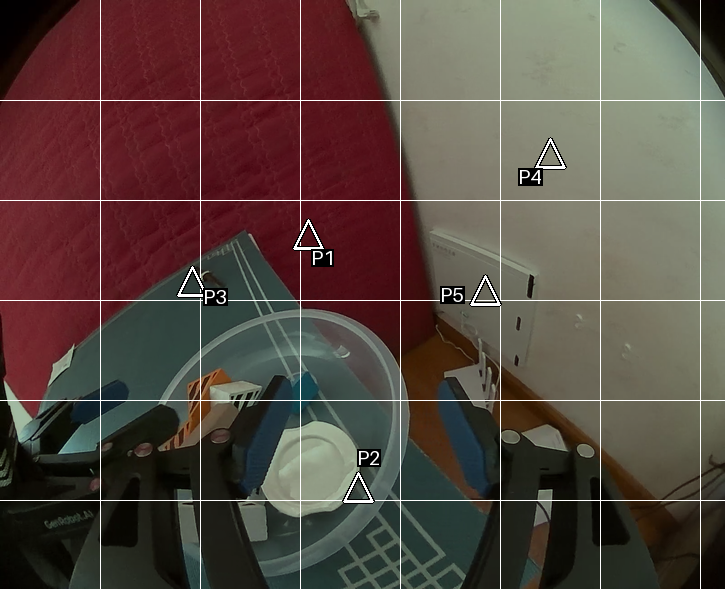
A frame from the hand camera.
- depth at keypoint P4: 37.5 cm
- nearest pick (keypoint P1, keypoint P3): keypoint P3
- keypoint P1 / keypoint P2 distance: 68.4 cm
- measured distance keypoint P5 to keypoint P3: 74.7 cm
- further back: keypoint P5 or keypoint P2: keypoint P5
